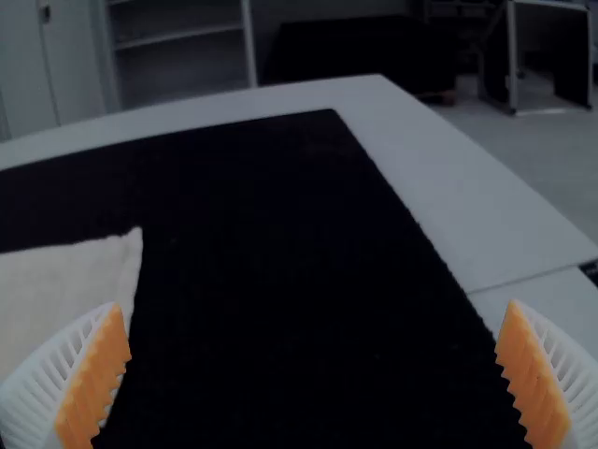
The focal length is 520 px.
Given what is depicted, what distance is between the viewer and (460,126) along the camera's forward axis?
2963 mm

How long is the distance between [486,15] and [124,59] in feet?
9.674

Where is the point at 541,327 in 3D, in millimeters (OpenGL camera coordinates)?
(56, -22, -110)

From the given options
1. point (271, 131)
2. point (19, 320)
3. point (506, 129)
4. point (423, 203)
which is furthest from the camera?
point (506, 129)

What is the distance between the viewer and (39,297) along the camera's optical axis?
0.453 metres

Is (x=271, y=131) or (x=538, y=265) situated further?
(x=271, y=131)

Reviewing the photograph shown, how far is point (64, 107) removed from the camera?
10.781 ft

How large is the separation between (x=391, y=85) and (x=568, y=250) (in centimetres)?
66.3

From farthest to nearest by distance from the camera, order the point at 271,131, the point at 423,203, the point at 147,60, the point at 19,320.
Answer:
the point at 147,60, the point at 271,131, the point at 423,203, the point at 19,320

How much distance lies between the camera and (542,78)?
3964 millimetres

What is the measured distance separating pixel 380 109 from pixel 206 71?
3.108 metres

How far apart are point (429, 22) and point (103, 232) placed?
3.784m

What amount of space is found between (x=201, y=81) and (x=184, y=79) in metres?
0.133

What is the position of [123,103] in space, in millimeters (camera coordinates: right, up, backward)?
(-1394, 1000, -3622)

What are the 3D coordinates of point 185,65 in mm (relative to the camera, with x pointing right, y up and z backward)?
(-915, 1276, -3651)

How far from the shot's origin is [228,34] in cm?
357.0

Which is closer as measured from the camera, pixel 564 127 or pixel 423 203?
pixel 423 203

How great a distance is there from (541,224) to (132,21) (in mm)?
3642

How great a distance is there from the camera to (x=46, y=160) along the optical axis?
2.680 ft

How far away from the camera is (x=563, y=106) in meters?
3.281

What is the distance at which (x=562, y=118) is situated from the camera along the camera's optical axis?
3104 mm

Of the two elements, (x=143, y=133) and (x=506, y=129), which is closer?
(x=143, y=133)

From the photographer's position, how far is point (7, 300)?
45.0 cm
